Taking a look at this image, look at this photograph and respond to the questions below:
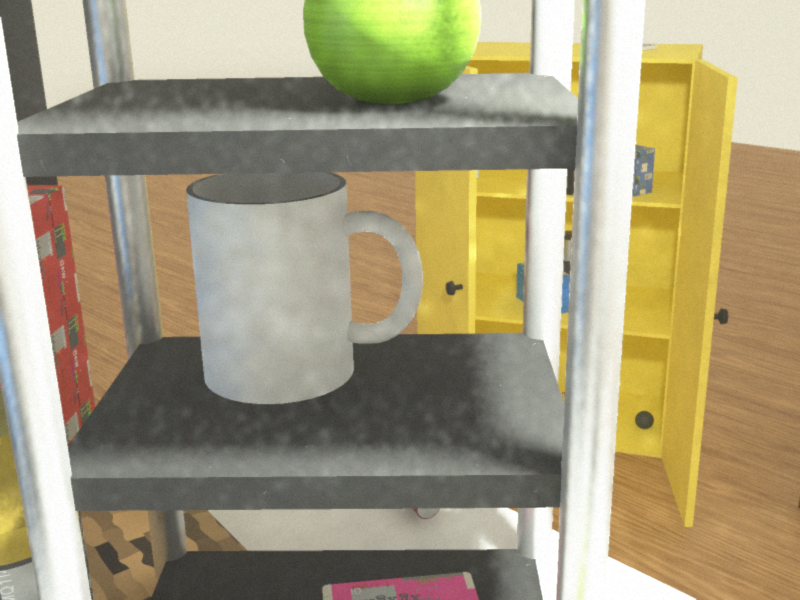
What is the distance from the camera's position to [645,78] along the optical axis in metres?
1.985

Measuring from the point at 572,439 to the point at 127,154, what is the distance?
0.200 metres

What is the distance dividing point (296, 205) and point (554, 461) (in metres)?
0.157

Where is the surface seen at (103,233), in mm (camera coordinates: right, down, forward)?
(-1121, -251, 3617)

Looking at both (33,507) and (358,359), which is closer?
(33,507)

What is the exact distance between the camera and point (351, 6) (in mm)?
354

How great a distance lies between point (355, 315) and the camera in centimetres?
275.6

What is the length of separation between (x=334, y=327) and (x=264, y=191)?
86 mm

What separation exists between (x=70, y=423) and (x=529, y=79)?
42.9 cm

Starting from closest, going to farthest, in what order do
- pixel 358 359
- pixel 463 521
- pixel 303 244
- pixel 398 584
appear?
pixel 303 244 → pixel 358 359 → pixel 398 584 → pixel 463 521

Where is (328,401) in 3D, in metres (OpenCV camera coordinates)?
(-0.034, 0.048, 0.454)

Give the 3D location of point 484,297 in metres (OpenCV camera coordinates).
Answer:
(0.185, -0.005, 2.090)

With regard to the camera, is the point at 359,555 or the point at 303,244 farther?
the point at 359,555

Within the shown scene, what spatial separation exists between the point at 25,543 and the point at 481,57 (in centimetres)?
151.6

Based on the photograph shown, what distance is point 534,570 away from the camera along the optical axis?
1.833ft

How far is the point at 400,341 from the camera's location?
52.2 centimetres

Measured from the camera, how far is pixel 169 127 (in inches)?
13.81

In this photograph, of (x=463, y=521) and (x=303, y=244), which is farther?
(x=463, y=521)

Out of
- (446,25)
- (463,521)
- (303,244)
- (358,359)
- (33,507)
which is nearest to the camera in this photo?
(446,25)

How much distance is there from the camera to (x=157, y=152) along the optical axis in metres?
0.345

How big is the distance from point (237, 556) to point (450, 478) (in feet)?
0.778

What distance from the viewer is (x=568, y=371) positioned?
0.369m

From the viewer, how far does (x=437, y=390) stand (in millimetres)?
463
